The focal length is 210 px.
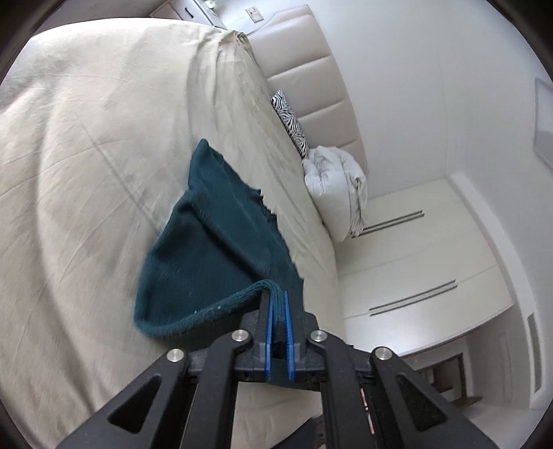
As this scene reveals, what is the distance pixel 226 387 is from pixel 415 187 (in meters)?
3.244

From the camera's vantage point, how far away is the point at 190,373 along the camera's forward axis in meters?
0.060

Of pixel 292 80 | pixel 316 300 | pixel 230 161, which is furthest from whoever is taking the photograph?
pixel 292 80

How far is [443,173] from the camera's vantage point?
2.261 meters

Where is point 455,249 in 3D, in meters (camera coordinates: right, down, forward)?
(2.052, 0.130, 1.772)

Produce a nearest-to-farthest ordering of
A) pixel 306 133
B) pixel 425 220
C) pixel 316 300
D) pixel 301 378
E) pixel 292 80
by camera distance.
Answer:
pixel 301 378
pixel 316 300
pixel 292 80
pixel 306 133
pixel 425 220

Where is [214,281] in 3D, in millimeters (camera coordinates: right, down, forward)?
(-82, 59, 276)

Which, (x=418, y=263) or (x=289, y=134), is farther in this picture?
(x=418, y=263)

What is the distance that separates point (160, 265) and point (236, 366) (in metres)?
0.171

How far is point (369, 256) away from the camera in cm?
226.8

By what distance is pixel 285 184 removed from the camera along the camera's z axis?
0.868m

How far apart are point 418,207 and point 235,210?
2770mm

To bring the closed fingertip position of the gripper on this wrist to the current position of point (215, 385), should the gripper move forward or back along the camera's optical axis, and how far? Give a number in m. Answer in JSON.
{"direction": "back", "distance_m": 0.079}

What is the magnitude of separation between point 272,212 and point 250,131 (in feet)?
0.969

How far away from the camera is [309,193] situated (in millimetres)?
1391

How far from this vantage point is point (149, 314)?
165 millimetres

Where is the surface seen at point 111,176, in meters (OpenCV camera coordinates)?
(-0.162, -0.061, 0.157)

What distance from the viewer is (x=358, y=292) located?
2.075 m

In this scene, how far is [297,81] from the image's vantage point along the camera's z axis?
4.715 ft

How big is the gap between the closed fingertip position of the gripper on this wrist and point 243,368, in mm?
67

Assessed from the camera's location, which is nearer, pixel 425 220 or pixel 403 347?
pixel 403 347

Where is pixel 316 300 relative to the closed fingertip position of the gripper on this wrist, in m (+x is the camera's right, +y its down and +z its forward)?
(0.159, 0.205, 0.650)

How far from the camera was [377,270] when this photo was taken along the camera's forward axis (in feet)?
6.968

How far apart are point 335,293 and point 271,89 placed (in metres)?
1.667

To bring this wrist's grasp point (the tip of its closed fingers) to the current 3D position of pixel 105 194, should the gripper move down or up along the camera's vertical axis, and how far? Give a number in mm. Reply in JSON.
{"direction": "up", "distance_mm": 76}

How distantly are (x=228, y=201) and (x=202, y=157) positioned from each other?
8.9 centimetres

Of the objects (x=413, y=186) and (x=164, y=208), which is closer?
(x=164, y=208)
